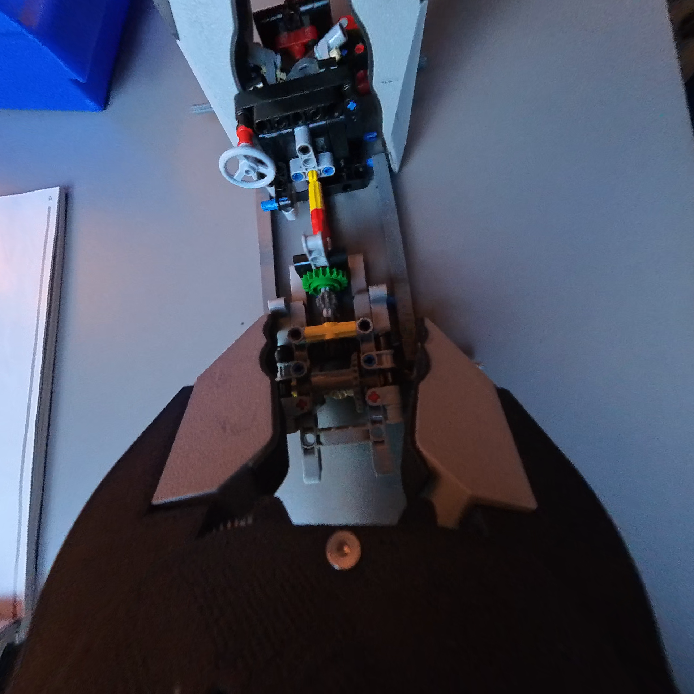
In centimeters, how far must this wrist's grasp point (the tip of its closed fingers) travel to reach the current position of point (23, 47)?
22.7

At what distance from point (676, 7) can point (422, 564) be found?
1.543 meters

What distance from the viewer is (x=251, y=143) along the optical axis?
12.9cm

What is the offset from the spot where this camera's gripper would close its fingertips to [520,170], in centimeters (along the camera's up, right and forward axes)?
(7.9, 9.3, 0.3)

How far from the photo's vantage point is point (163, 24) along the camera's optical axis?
20.2 cm

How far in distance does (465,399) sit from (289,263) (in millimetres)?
124

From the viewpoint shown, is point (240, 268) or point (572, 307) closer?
point (572, 307)

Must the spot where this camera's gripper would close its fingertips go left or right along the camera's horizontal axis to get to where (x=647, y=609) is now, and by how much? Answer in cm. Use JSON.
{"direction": "right", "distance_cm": 4.8}

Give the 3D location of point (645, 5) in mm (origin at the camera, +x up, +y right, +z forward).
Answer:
(182, 159, 156)

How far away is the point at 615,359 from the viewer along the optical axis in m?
0.139

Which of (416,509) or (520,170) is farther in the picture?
(520,170)

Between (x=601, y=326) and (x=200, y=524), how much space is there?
0.179 metres

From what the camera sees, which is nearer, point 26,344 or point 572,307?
point 572,307

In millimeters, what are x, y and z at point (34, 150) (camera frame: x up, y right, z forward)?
(138, -221, 206)

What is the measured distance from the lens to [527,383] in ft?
0.470

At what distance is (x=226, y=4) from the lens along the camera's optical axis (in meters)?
0.109

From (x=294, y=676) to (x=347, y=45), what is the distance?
220mm

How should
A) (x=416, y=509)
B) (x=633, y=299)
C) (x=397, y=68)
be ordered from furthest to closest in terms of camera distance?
(x=633, y=299)
(x=397, y=68)
(x=416, y=509)

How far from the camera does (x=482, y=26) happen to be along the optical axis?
168 millimetres

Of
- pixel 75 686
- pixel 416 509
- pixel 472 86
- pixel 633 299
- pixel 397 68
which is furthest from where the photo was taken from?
pixel 472 86

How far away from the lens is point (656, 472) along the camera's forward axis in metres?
0.131

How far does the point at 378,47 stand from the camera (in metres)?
0.115

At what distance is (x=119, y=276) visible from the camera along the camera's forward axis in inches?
7.25

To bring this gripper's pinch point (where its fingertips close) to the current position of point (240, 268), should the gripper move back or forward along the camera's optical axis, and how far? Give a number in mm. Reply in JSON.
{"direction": "forward", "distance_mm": 21}

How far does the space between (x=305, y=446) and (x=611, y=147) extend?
21.5 centimetres

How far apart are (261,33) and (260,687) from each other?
0.786ft

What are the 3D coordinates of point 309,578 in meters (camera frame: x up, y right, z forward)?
(-0.037, -0.006, 0.047)
